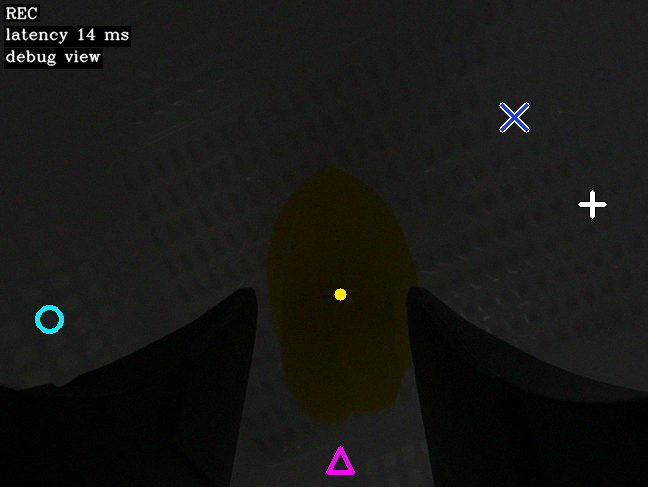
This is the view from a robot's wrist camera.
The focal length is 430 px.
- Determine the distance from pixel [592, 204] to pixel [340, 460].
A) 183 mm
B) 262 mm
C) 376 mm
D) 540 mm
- A
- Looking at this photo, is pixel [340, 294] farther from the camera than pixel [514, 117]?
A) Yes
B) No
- B
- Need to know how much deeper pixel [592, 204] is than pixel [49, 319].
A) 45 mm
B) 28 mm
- B
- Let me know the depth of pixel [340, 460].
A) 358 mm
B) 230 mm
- B
